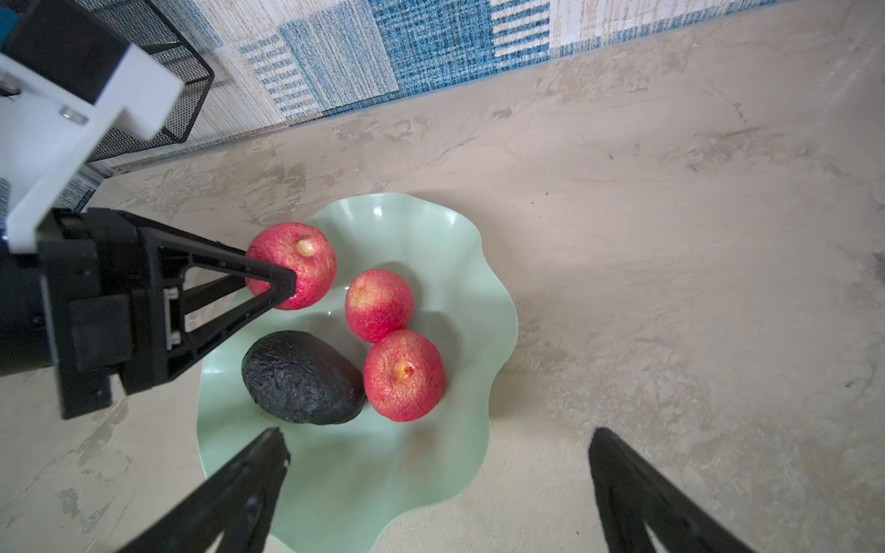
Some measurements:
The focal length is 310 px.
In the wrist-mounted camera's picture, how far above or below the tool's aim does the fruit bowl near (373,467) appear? 11.3 cm down.
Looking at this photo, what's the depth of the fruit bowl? ~20.6 cm.
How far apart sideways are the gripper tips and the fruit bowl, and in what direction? 4.1 cm to the left.
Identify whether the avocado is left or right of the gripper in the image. Left.
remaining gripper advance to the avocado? ~9.6 cm.
